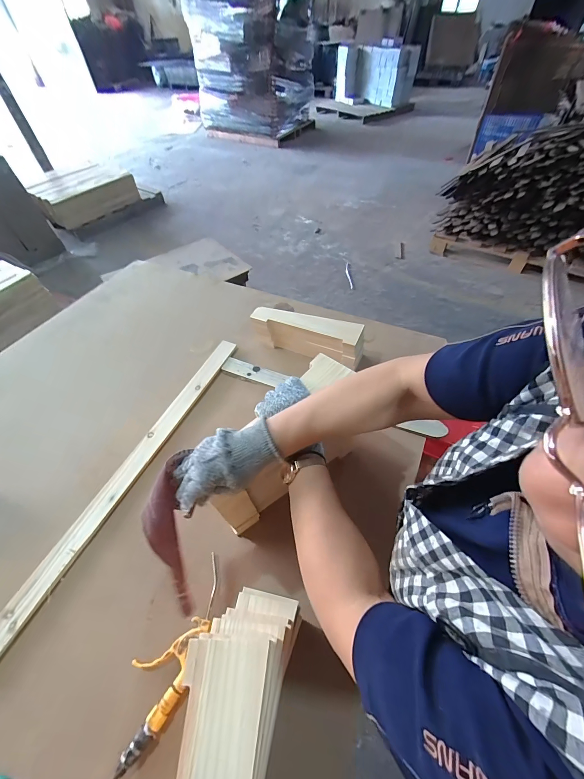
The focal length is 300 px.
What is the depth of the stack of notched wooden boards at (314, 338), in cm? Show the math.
Edge pixels: (250, 319), (364, 339)
Physical size ≈ 32.5 cm
Apparent size = sqrt((364 - 250)^2 + (339 - 319)^2) = 116 px
Depth = focal length * physical size / apparent size = 300 * 32.5 / 116 = 84.1 cm
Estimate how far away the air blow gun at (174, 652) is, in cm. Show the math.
Edge pixels: (212, 553), (138, 762)
Physical size ≈ 35.7 cm
Apparent size = sqrt((212 - 138)^2 + (762 - 553)^2) = 222 px
Depth = focal length * physical size / apparent size = 300 * 35.7 / 222 = 48.2 cm
